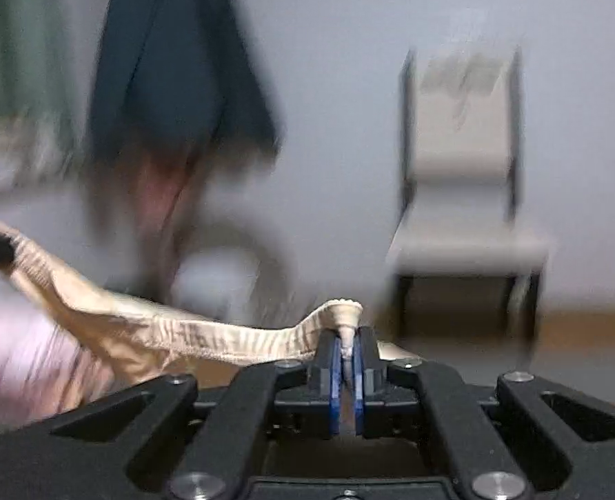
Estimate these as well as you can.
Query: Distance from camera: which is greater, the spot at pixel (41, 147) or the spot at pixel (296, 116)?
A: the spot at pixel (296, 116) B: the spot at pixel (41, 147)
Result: A
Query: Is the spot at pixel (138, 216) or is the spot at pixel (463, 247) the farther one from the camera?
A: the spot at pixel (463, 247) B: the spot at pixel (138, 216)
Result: B
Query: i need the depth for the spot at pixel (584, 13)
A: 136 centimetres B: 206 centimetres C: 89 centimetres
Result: A
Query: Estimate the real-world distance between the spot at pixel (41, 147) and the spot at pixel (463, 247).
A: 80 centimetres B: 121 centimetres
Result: B
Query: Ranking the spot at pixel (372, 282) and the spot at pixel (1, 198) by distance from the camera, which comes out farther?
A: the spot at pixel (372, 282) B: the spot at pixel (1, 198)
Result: A
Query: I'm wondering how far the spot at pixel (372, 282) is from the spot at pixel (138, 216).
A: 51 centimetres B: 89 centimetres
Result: B
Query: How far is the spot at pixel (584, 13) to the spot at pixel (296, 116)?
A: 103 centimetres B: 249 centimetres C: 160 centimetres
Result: A
